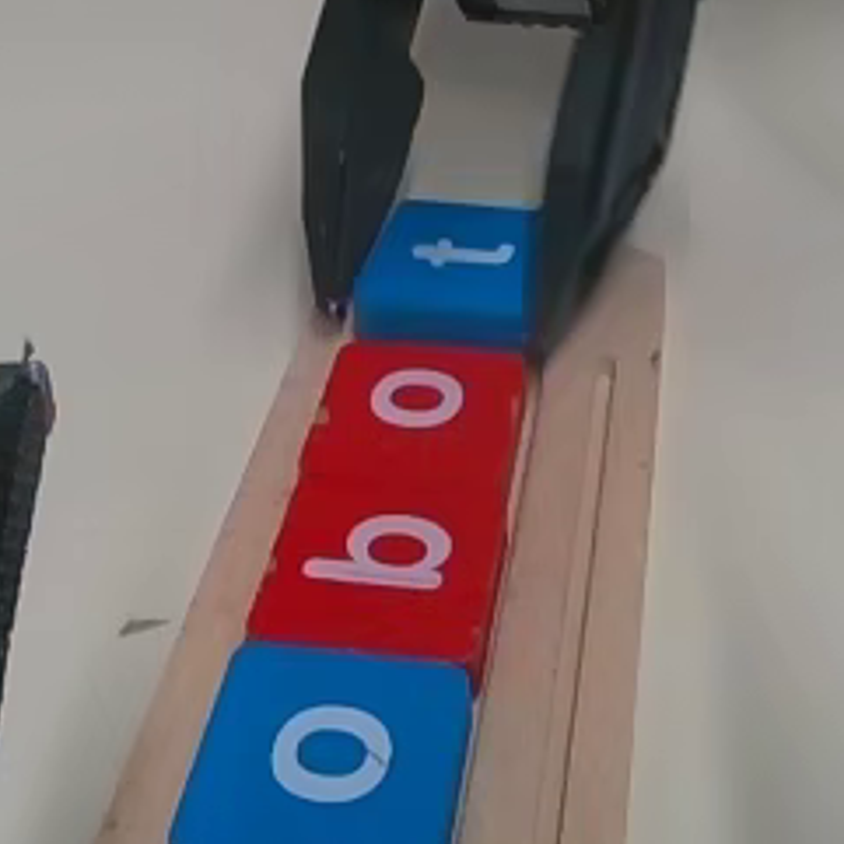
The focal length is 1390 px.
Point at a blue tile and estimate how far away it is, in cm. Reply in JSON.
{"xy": [327, 768], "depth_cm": 14.7}
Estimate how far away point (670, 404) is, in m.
0.211
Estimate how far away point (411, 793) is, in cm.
14.4
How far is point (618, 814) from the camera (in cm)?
14.8
